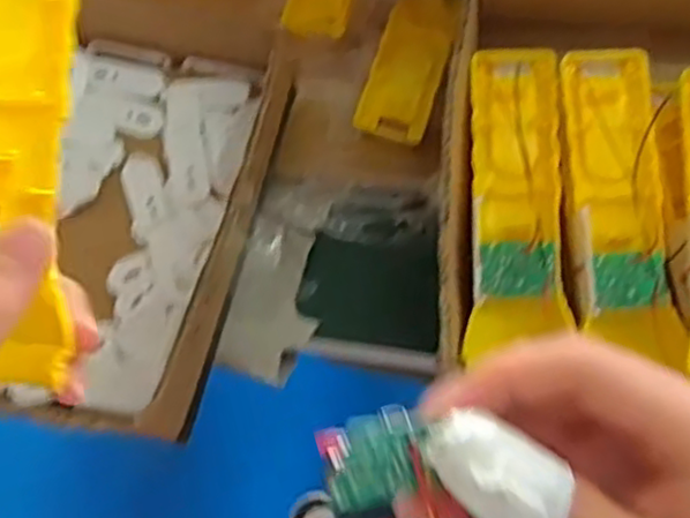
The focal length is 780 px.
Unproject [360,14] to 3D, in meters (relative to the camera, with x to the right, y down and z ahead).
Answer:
(0.010, -0.161, 0.493)

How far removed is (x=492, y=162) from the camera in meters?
0.39

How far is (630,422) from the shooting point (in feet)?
0.69

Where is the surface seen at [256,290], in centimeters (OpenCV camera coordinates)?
(-4.6, 1.4, 43.8)

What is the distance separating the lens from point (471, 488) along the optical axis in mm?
207

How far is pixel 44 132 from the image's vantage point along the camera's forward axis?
0.26 metres

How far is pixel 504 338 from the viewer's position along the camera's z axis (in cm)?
36.2

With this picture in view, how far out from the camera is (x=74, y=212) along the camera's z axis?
1.430 ft

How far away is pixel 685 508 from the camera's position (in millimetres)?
206

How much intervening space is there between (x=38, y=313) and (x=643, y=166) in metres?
0.27

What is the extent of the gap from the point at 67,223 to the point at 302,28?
181mm

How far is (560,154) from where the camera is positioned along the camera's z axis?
37.1 cm

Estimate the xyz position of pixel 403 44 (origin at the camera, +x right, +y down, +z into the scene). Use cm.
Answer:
(3.6, -13.0, 45.5)

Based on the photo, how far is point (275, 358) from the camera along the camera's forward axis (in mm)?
428

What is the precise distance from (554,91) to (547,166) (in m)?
0.04

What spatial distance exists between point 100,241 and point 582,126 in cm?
25.9
